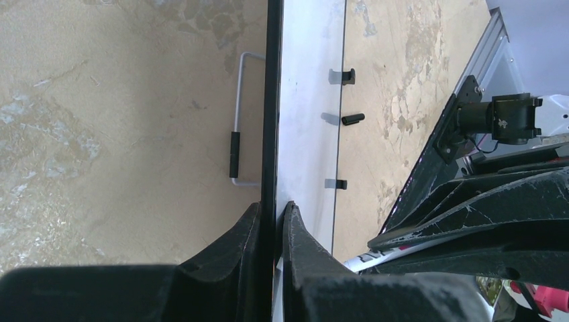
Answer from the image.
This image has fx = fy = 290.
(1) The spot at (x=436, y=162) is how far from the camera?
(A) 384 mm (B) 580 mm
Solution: (B) 580 mm
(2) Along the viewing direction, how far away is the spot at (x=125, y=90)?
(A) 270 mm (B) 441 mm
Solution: (A) 270 mm
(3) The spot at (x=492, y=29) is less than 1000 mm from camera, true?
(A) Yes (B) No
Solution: (A) Yes
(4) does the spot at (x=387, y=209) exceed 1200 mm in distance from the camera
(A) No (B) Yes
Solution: (A) No
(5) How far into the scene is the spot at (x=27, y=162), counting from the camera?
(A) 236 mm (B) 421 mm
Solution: (A) 236 mm
